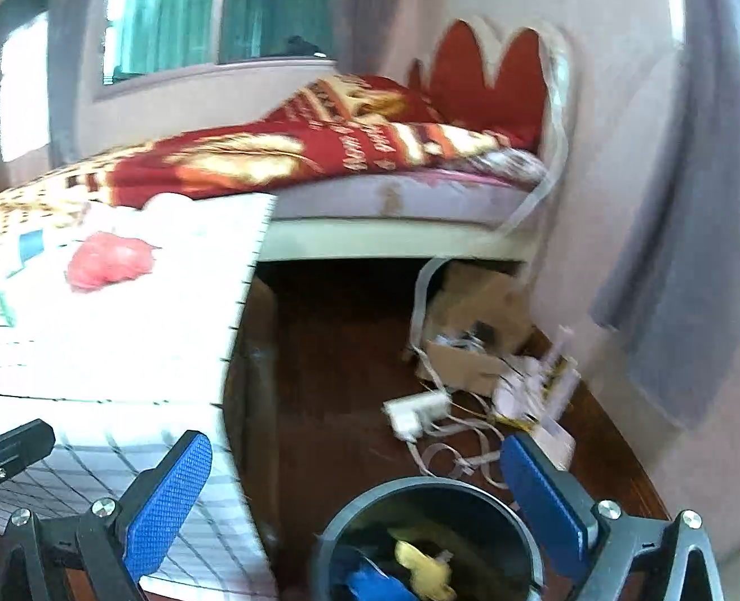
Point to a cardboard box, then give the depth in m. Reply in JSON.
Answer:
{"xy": [475, 334], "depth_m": 0.956}

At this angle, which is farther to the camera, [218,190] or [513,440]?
[218,190]

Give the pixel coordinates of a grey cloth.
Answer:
(690, 226)

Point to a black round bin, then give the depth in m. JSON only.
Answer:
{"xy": [464, 497], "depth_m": 0.349}

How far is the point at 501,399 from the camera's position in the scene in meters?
0.767

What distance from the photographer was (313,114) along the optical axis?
1396mm

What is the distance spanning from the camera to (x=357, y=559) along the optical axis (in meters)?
0.405

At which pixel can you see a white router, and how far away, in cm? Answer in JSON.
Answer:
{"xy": [554, 435], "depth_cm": 65.0}

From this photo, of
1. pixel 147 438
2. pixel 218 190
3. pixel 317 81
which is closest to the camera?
pixel 147 438

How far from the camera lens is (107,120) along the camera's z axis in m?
1.520

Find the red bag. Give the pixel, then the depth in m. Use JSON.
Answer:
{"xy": [109, 266], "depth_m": 0.292}

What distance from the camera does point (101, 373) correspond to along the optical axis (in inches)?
7.58

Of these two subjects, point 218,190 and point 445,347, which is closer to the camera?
point 218,190

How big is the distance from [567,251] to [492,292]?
0.829 ft

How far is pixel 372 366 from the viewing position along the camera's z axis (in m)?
0.874

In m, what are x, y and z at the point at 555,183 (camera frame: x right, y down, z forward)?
(0.508, -0.331, 0.814)

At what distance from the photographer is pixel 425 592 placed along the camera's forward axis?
377 millimetres

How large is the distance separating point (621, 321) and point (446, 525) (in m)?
0.464

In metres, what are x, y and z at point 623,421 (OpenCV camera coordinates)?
(0.592, 0.260, 0.606)

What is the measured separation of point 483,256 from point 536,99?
489 millimetres

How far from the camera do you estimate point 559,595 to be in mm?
371

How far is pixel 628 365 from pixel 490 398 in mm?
387
